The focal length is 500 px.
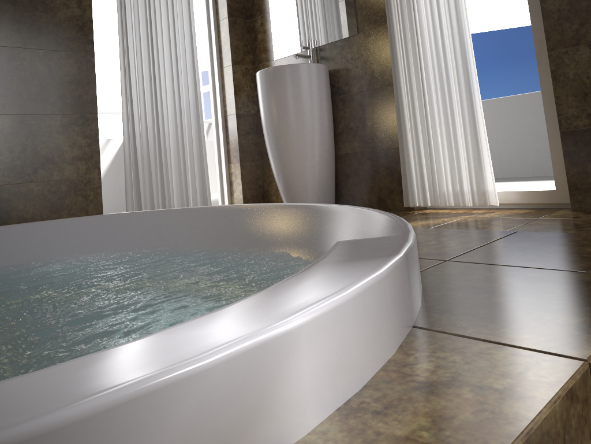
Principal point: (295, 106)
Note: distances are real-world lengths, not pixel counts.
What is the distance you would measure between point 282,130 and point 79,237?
1.38 m

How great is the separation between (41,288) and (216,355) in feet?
3.66

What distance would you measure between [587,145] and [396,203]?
105cm

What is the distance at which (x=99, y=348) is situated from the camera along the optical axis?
764 millimetres

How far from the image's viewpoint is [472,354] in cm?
51

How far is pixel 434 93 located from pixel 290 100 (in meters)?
0.81

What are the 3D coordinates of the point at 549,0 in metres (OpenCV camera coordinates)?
(1.15, -0.48, 2.26)

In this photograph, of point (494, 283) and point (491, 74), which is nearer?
point (494, 283)

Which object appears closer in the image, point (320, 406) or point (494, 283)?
point (320, 406)

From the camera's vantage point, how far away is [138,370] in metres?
0.33

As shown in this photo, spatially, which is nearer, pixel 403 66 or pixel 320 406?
pixel 320 406

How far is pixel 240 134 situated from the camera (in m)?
3.59

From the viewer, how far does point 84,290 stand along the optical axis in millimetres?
1180

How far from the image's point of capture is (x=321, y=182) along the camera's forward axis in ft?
9.71

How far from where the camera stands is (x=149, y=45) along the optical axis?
3125 mm

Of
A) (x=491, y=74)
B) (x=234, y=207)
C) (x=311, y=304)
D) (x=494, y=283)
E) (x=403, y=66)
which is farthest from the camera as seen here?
(x=491, y=74)

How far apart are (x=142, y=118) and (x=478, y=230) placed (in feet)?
7.45

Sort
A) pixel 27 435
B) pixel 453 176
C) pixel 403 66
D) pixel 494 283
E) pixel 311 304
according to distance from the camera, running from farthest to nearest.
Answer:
pixel 403 66 > pixel 453 176 > pixel 494 283 > pixel 311 304 > pixel 27 435

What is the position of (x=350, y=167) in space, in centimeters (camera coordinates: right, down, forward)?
(34, 38, 308)

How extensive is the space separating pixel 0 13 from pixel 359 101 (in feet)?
6.66

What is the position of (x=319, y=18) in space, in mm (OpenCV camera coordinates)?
(157, -581, 3269)

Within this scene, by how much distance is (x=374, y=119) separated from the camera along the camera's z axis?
2954 millimetres

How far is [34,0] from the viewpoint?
274cm
